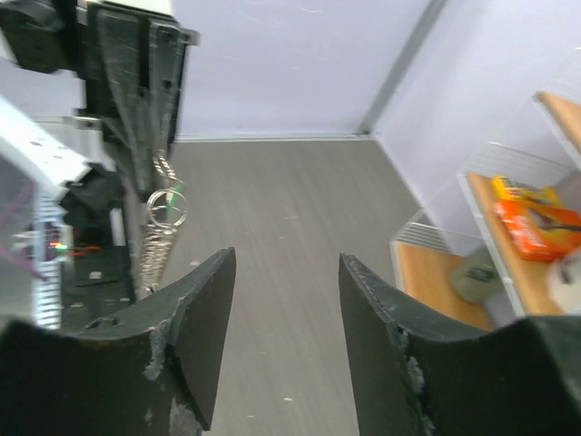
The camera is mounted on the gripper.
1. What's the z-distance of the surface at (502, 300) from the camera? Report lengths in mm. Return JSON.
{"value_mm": 728}
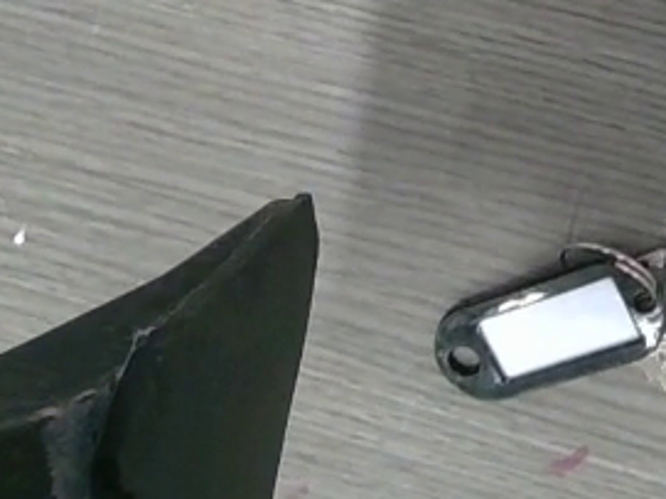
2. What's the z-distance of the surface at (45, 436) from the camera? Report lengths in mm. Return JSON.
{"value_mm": 71}
